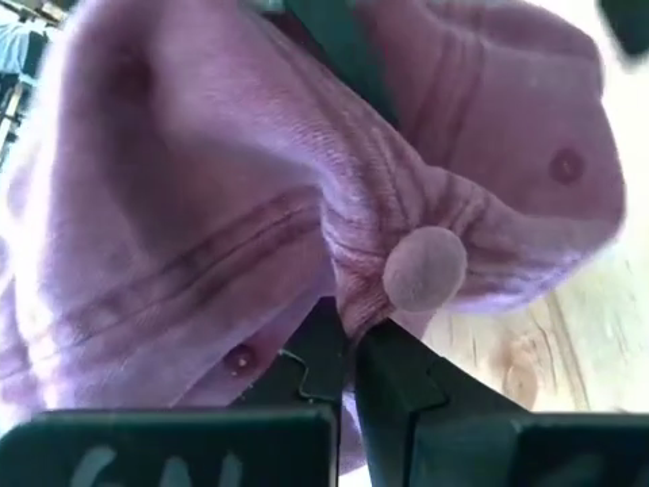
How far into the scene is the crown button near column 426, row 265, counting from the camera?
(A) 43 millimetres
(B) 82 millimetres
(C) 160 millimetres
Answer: (B)
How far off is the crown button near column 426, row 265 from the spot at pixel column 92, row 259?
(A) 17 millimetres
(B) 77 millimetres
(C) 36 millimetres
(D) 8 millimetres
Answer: (B)
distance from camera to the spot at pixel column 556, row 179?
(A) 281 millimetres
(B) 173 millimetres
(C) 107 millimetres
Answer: (C)
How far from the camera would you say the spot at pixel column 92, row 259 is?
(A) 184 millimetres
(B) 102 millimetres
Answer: (B)
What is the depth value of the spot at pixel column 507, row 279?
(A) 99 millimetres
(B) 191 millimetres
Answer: (A)
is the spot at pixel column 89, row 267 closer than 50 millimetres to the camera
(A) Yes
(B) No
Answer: (B)
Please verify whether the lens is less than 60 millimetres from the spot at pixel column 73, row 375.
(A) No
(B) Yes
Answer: (A)
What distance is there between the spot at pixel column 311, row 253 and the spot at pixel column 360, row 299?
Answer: 19 millimetres
